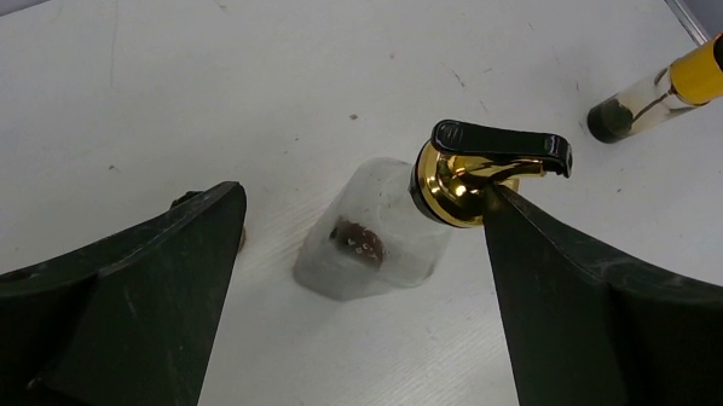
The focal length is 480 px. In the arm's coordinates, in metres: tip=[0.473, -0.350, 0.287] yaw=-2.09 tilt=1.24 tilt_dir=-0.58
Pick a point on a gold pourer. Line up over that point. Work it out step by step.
Gold pourer: at (466, 186)
Where the gripper would land: (315, 265)
Gap right in the image: about 0.032 m
Gap up in the image: about 0.002 m
Image right, in the arm's axes = (cos(yaw), sin(yaw)) = (cos(-2.09), sin(-2.09)) = (-0.496, -0.868)
Image up, in the arm's axes = (-sin(yaw), cos(yaw)) = (0.868, -0.496)
Move = gap right * image right + gap up * image up = 0.032 * (-0.496, -0.868) + 0.002 * (0.868, -0.496) = (-0.014, -0.029) m
New position = tip + move = (0.473, -0.350) + (-0.014, -0.029) = (0.459, -0.379) m
Distance to move = sqrt((-0.014)^2 + (-0.029)^2) = 0.032 m
Lined up already (within 0.02 m)? 0.032 >= 0.02, so no
